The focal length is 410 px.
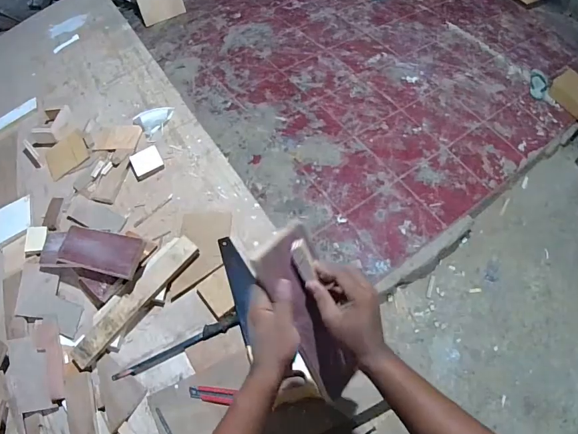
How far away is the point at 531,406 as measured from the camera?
51.53 inches

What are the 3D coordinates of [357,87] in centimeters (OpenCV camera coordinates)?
(35.8, -67.7, 205.8)

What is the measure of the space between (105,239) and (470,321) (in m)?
1.38

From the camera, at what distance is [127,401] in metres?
0.76

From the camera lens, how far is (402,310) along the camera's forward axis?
157.0cm

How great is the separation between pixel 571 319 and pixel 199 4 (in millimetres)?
3000

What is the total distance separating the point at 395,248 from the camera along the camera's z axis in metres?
1.57

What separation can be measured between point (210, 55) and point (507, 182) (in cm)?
179.5

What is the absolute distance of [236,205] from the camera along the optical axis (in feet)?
3.30

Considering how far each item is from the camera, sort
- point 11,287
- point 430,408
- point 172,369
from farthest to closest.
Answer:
1. point 11,287
2. point 172,369
3. point 430,408

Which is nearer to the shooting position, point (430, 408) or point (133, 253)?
point (430, 408)

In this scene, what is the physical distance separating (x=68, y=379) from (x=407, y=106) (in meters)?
1.87

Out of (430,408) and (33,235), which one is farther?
(33,235)

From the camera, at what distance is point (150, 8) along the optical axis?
2.53 meters

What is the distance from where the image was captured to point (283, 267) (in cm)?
52.8

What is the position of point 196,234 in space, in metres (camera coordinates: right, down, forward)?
(-0.219, 0.040, 0.958)

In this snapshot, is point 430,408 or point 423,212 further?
point 423,212

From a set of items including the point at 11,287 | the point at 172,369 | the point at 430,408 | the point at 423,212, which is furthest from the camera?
the point at 423,212

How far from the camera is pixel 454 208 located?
1.66m

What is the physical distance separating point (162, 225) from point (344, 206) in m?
0.89

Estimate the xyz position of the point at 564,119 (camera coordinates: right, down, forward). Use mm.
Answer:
(1561, -568, 1910)

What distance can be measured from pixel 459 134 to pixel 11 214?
6.140 ft

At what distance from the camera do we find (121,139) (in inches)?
45.34
